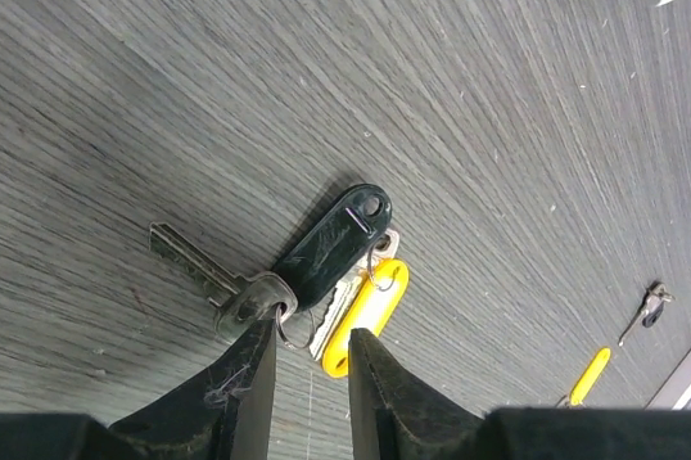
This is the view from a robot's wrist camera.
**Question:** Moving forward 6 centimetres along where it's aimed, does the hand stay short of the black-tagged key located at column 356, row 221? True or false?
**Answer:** false

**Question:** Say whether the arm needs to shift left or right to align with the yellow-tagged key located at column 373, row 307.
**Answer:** right

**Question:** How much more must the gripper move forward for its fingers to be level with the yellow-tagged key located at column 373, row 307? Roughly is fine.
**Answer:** 2 centimetres

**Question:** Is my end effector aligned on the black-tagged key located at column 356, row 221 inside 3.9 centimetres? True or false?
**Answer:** true

